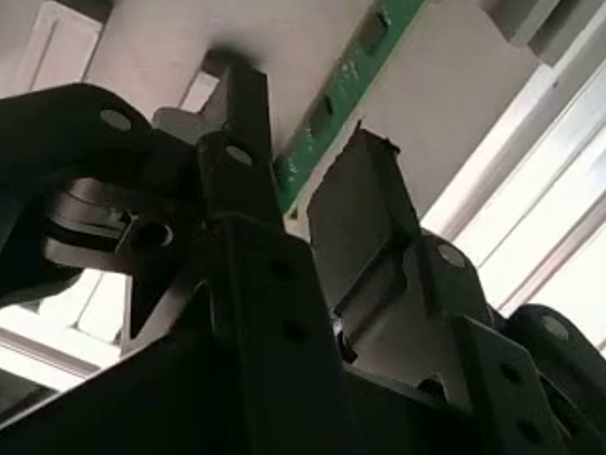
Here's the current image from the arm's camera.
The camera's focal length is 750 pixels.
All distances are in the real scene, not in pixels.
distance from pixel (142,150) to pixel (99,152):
8 millimeters
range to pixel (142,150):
109 millimeters
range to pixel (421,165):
246 millimeters
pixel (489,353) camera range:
101 millimeters
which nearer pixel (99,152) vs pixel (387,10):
Pixel (99,152)
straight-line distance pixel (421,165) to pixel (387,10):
59 millimeters
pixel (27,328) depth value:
295 millimeters
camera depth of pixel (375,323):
126 millimeters
